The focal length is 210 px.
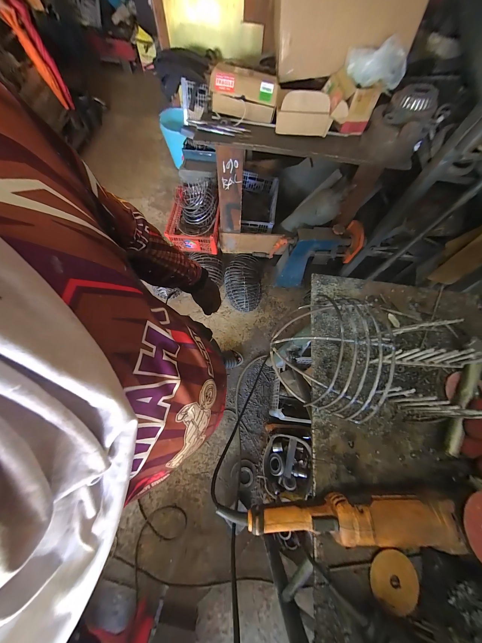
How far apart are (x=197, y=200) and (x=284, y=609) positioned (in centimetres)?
175.8

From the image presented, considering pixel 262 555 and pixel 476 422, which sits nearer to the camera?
pixel 476 422

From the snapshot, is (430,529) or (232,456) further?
(232,456)

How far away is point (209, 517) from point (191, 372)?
112.0 centimetres

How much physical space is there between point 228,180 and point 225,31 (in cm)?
104.4

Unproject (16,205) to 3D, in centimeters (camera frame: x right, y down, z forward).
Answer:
(-13.0, -6.7, 12.3)

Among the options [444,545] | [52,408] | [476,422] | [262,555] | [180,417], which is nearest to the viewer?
[52,408]

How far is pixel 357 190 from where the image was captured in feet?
3.801

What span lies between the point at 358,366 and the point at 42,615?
49.9 centimetres

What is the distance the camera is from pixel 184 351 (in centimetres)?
28.5

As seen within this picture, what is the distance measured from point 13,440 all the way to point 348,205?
1.442m

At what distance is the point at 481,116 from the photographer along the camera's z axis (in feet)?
2.367

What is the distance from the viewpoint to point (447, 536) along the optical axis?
29.9cm

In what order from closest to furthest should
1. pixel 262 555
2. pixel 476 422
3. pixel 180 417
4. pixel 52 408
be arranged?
pixel 52 408 → pixel 180 417 → pixel 476 422 → pixel 262 555

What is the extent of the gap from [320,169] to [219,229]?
884 mm

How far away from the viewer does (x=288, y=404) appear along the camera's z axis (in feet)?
3.530

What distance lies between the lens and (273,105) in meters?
0.869

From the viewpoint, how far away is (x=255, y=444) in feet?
3.724

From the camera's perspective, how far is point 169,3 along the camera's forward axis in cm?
118.7

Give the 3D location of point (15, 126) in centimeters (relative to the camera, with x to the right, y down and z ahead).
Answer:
(-14.3, -12.3, 13.4)

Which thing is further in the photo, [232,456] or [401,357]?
[232,456]

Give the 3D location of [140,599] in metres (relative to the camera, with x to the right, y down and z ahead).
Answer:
(-0.419, 1.151, 0.880)

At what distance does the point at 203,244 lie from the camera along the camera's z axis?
1.315 m
